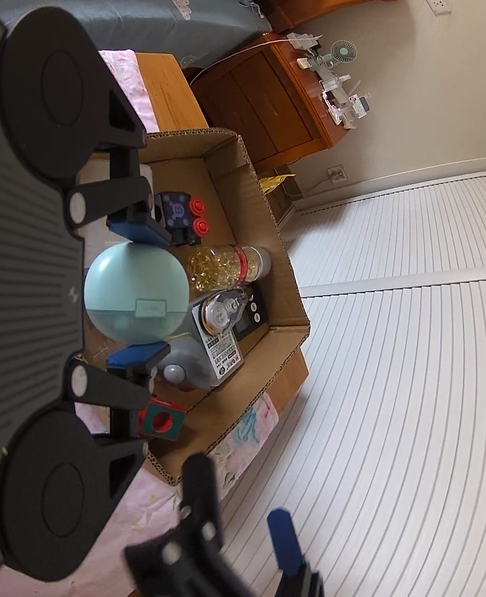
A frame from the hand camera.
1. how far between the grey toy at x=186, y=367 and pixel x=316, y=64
about 116.6 cm
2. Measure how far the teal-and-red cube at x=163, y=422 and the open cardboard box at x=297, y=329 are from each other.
about 20.6 cm
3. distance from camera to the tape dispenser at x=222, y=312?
about 28.6 cm
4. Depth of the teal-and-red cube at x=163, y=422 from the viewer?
about 20.3 cm
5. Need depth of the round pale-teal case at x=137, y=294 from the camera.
about 12.5 cm
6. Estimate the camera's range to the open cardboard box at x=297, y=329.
about 35.6 cm
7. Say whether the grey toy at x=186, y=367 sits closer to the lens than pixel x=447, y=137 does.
yes
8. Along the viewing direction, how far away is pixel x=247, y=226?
about 33.4 cm
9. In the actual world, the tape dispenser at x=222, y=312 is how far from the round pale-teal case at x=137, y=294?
about 16.4 cm
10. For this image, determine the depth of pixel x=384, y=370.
about 49.7 cm
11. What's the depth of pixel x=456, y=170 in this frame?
about 96.0 cm
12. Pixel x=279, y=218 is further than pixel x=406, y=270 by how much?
about 74.8 cm
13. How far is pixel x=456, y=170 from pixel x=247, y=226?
about 123.2 cm
